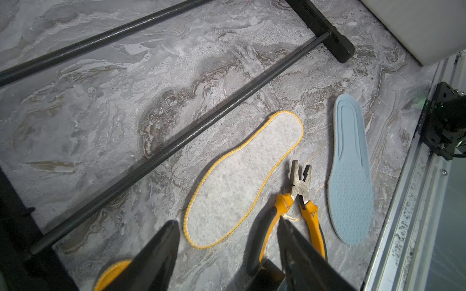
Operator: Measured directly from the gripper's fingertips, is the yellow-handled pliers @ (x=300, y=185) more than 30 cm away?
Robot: No
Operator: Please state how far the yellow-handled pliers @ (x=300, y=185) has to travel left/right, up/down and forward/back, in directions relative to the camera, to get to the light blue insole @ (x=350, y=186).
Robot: Right: 9.9 cm, then down: 1.1 cm, then forward: 3.3 cm
